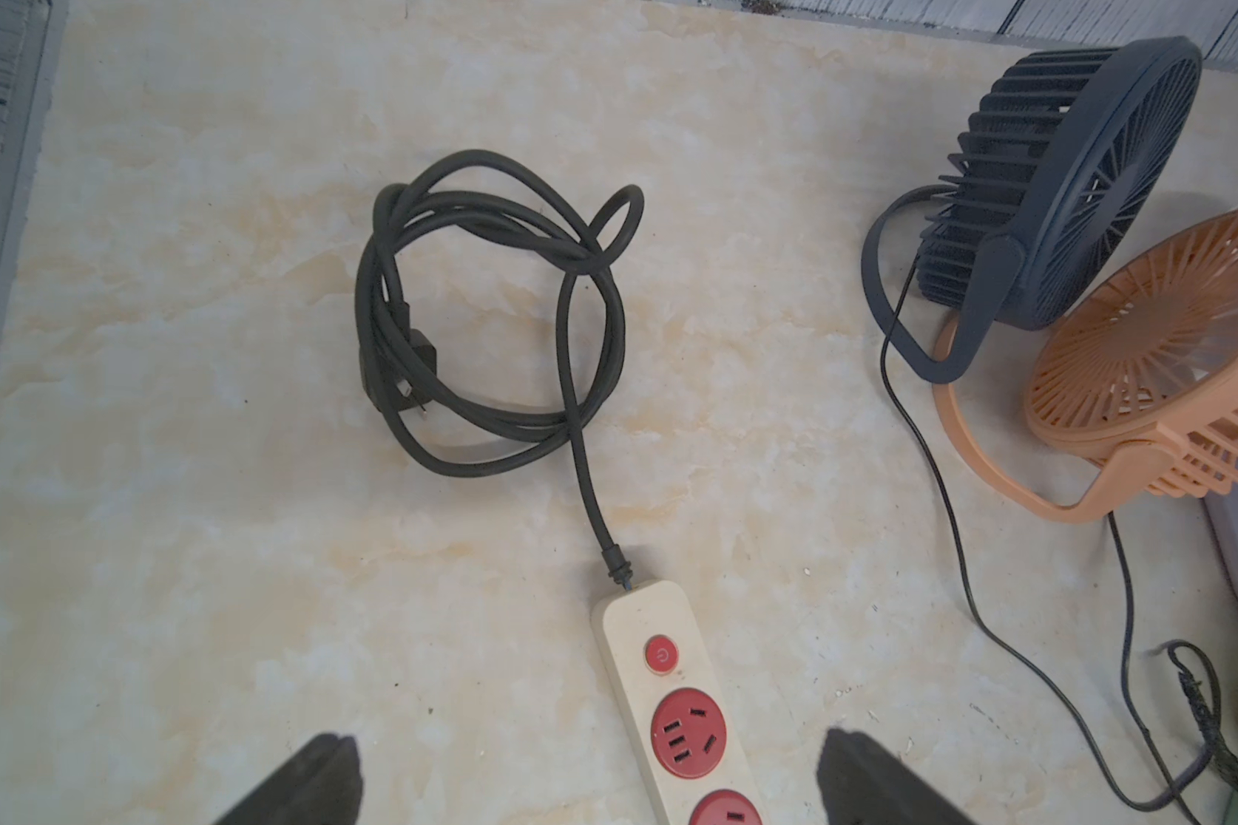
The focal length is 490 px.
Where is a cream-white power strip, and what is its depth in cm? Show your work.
Location: (698, 776)
Edge pixels: (640, 760), (732, 727)
Span in pixels = √((732 - 640)² + (760 - 727)²) = 98 px
Physical span ≈ 4.5 cm
Depth = focal length × physical span / span in pixels = 490 × 4.5 / 98 = 22.5 cm
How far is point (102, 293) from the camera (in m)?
0.260
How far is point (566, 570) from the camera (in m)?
0.266
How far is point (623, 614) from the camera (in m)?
0.237
